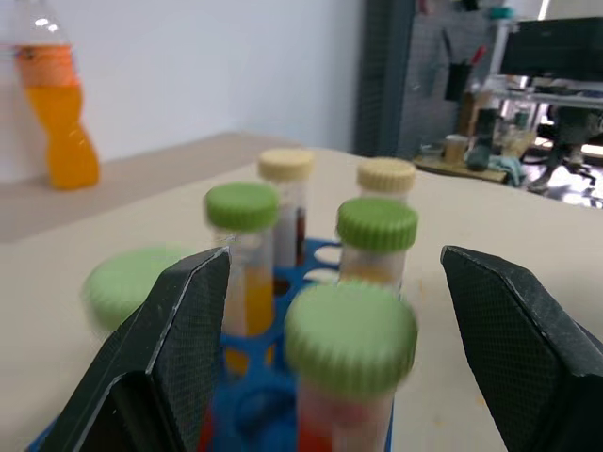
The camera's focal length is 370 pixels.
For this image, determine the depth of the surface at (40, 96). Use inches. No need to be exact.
Maybe 17 in.
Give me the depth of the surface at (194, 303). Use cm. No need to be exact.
The camera is 8 cm from the surface at (194, 303).
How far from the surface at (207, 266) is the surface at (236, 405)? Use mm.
The distance is about 97 mm.
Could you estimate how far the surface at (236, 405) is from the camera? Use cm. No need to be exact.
Around 16 cm.
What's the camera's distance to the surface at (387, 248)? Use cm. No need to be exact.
That's 15 cm.
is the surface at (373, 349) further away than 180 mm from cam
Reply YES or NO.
NO
